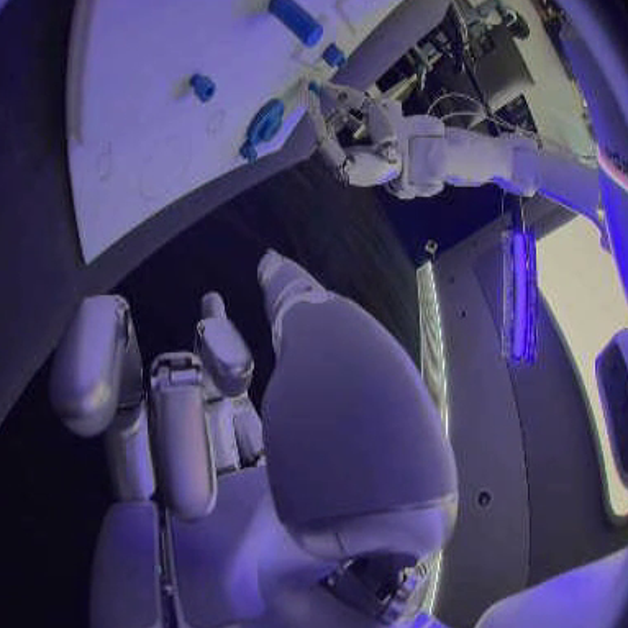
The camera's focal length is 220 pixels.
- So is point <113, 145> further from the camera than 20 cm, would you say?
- no
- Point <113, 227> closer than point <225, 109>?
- yes
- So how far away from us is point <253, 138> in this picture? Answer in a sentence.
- From where the picture was taken, point <253, 138> is about 25.1 cm away.
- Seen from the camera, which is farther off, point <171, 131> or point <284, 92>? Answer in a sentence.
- Of point <171, 131> and point <284, 92>, the one farther from the camera is point <284, 92>.
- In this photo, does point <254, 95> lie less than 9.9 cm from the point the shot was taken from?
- no
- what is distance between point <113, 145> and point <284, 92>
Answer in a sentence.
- The real-world distance between point <113, 145> and point <284, 92> is approximately 22.5 cm.
